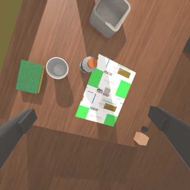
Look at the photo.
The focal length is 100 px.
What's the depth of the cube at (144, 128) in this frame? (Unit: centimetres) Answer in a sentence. It's about 54.9 cm away.
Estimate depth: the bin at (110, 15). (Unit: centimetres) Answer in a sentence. I'd estimate 40.3 cm.
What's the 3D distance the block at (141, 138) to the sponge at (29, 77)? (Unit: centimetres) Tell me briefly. Best guess: 58.6 cm.
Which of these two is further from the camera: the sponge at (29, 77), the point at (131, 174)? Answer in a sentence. The farther one is the point at (131, 174).
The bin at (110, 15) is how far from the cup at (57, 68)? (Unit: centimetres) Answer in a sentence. It's about 30.7 cm.
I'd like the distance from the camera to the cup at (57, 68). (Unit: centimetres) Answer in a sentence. I'd estimate 38.1 cm.
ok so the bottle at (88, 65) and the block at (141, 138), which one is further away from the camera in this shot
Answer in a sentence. The more distant is the block.
